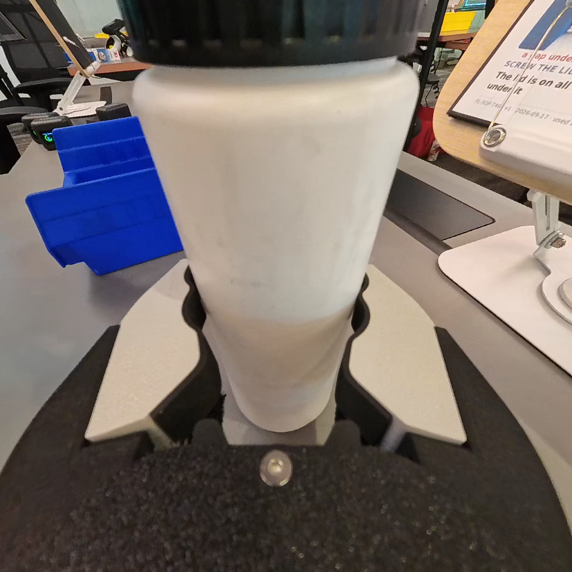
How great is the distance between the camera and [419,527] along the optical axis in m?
0.043

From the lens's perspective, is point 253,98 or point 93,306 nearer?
point 253,98

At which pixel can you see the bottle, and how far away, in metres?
(277, 209), 0.058 metres

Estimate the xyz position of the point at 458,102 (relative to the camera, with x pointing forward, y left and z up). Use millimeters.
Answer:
(202, -129, 138)

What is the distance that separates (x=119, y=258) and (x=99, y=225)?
1.78 inches

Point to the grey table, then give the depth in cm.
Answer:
(12, 304), 25.9 cm

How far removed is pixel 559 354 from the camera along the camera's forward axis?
20.8 cm

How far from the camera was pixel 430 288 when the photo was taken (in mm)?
263

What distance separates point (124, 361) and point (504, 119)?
254mm

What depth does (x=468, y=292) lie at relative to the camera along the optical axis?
0.255m

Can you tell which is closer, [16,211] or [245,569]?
[245,569]

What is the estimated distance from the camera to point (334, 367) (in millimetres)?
136

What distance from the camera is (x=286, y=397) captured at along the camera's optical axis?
132mm

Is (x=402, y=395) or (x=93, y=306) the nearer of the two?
(x=402, y=395)

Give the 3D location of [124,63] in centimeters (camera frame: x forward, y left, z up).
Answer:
(134.7, 84.5, 115.8)

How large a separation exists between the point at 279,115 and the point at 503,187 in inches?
92.84

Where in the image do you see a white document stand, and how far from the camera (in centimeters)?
(509, 270), 27.3 centimeters

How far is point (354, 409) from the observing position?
0.072 m

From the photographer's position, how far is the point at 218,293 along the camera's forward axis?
0.280 ft

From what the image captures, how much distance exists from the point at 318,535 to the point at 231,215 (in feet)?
0.201

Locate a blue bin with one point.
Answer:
[101,205]
